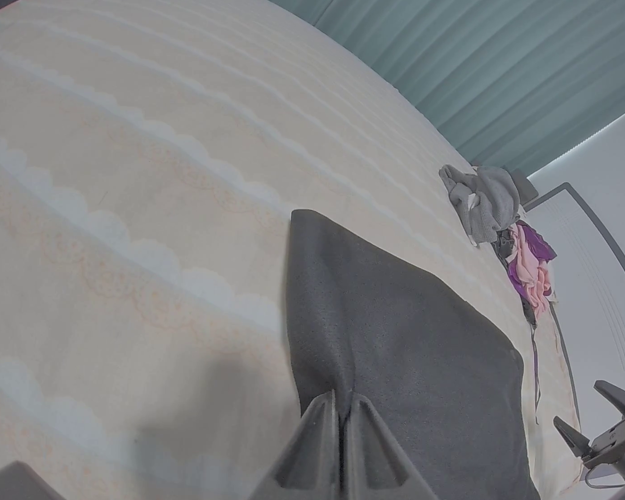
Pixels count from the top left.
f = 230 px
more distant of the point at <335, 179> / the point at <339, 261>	the point at <335, 179>
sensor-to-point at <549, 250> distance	17.2 in
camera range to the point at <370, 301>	5.7 in
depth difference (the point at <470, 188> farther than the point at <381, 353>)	12.4 in
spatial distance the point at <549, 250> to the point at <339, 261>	26.6 in
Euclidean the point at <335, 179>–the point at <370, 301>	4.7 in
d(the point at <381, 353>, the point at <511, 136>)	71.9 in
